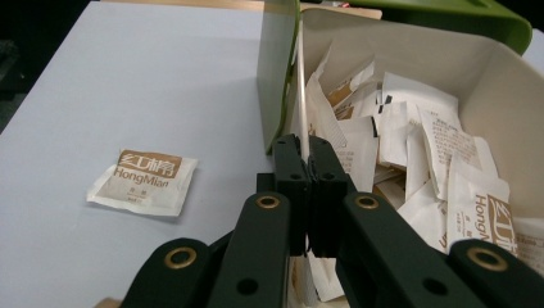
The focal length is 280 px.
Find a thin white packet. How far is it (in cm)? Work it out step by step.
Pixel: (143, 185)
Opposite edges: (103, 175), (188, 189)
Size in the image = √((188 − 103)² + (189 − 175)²) = 86 px
Real size ≈ 6.2 cm
Distance = focal length × real size / size in the image = 280 × 6.2 / 86 = 20.2 cm
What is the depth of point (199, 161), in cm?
22.5
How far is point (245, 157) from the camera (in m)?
0.234
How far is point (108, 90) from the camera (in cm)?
26.6
